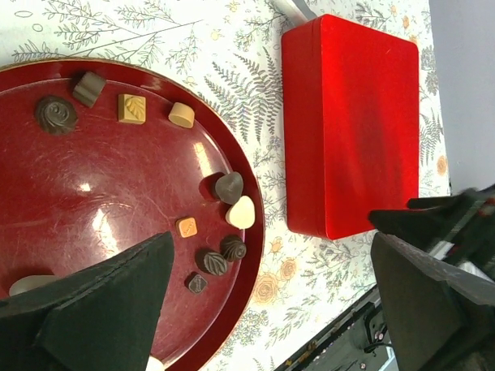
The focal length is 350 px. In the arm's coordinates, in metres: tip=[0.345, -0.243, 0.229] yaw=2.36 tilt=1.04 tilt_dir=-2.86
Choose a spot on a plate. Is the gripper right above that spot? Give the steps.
Plate: pixel (94, 187)
Going straight down, the gripper lands at: (124, 214)
Error right in the image ≈ -0.025 m
Error up in the image ≈ 0.024 m
Image right, in the arm's axes = (cos(yaw), sin(yaw)) = (cos(2.36), sin(2.36)) = (-0.710, 0.704)
Image up, in the arm's axes = (-sin(yaw), cos(yaw)) = (-0.704, -0.710)
Move = error right · image right + error up · image up = -0.025 · (-0.710, 0.704) + 0.024 · (-0.704, -0.710) = (0.001, -0.035) m
Target = tip + move = (0.345, -0.243) + (0.001, -0.035) = (0.346, -0.278) m
Distance to move = √(0.001² + (-0.035)²) = 0.035 m
Lined up (within 0.02 m)? 0.035 ≥ 0.02, so no
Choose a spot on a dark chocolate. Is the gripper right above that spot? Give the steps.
Dark chocolate: pixel (53, 113)
Going straight down, the gripper lands at: (124, 214)
Error right in the image ≈ -0.056 m
Error up in the image ≈ 0.079 m
Image right, in the arm's axes = (cos(yaw), sin(yaw)) = (cos(2.36), sin(2.36)) = (-0.710, 0.704)
Image up, in the arm's axes = (-sin(yaw), cos(yaw)) = (-0.704, -0.710)
Move = error right · image right + error up · image up = -0.056 · (-0.710, 0.704) + 0.079 · (-0.704, -0.710) = (-0.016, -0.096) m
Target = tip + move = (0.345, -0.243) + (-0.016, -0.096) = (0.329, -0.339) m
Distance to move = √((-0.016)² + (-0.096)²) = 0.097 m
Lined up (within 0.02 m)? 0.097 ≥ 0.02, so no
